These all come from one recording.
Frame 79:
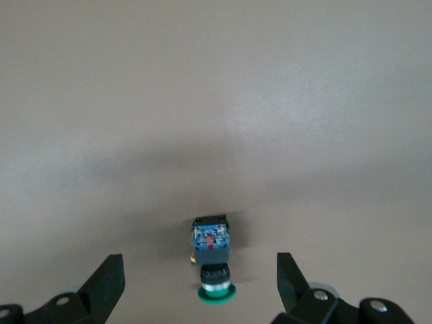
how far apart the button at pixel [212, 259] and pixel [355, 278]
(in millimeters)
Close to 155 millimetres.
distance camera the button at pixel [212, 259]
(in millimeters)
Maybe 245 millimetres.
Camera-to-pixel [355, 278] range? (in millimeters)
I'd say 272 millimetres.
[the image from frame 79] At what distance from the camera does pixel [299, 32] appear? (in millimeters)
Maybe 246 millimetres.
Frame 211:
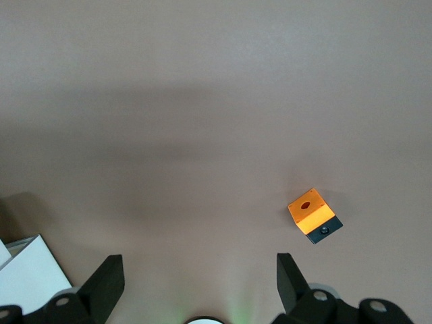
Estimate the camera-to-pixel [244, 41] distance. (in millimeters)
474 millimetres.
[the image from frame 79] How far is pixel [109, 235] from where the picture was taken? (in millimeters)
Roughly 279 millimetres from the viewpoint.
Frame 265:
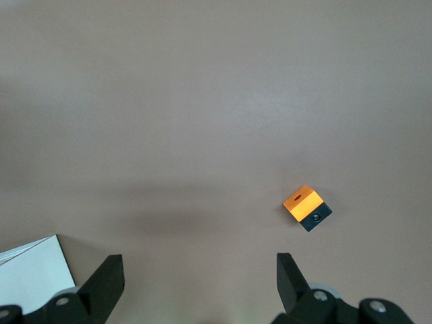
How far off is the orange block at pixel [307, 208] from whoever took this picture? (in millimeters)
The camera is 575 millimetres from the orange block at pixel [307, 208].
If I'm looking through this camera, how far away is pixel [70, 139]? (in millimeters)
Close to 650 millimetres.
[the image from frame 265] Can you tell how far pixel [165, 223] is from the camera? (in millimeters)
Depth: 665 millimetres.
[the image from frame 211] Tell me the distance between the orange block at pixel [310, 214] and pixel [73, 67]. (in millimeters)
I get 540 millimetres.
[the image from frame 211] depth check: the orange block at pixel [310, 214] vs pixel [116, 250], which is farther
Pixel [116, 250], it's more distant.
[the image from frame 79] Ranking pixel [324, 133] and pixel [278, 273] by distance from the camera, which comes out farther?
My answer is pixel [324, 133].
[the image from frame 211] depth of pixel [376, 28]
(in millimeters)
That's 462 millimetres.
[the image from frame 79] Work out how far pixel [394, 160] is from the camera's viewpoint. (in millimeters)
256 millimetres from the camera.
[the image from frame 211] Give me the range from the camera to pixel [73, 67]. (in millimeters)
Depth: 494 millimetres.
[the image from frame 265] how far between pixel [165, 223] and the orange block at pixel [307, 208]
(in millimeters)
~347 millimetres
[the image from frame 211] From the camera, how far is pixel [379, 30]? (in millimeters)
Approximately 463 millimetres.
